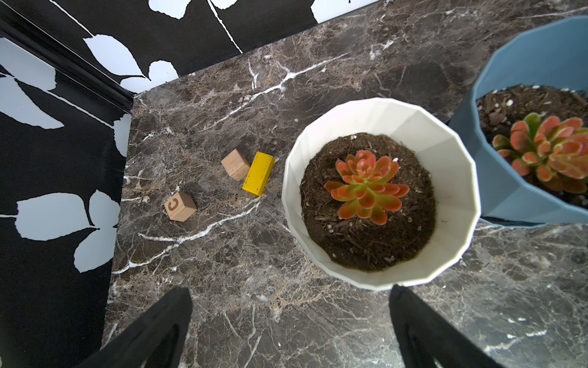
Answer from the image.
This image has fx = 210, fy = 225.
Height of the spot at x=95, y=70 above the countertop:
6 centimeters
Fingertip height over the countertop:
18 centimeters
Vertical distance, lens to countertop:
28 centimeters
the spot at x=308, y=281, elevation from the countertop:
0 centimeters
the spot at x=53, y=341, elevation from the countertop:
3 centimeters
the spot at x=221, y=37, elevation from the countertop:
2 centimeters
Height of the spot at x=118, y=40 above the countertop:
9 centimeters
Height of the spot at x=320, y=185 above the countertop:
8 centimeters
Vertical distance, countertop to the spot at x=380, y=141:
8 centimeters
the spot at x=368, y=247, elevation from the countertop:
8 centimeters
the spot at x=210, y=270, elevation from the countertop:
0 centimeters
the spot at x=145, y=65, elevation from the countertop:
3 centimeters
